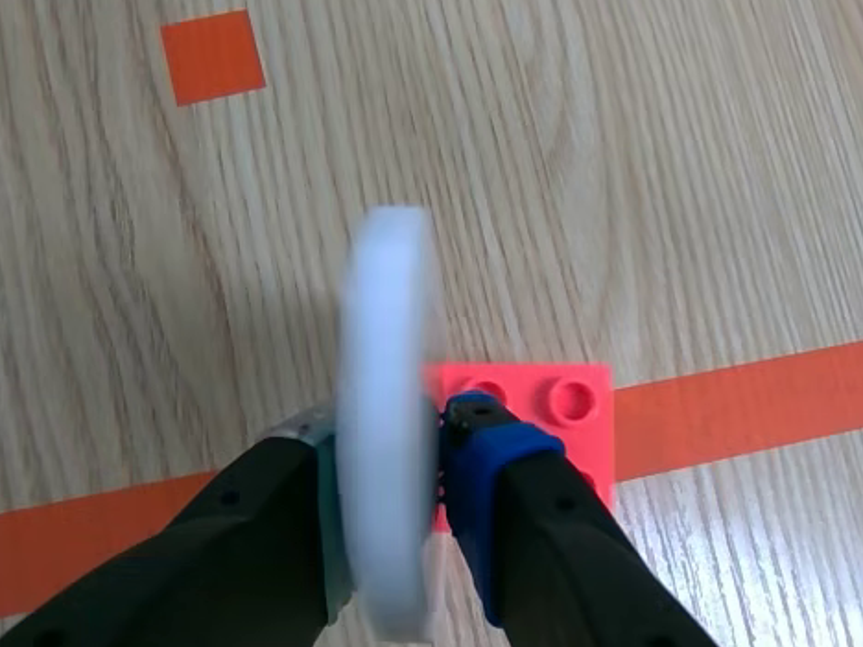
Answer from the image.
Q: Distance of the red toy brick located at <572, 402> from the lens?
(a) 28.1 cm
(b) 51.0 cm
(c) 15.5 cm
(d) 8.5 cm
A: c
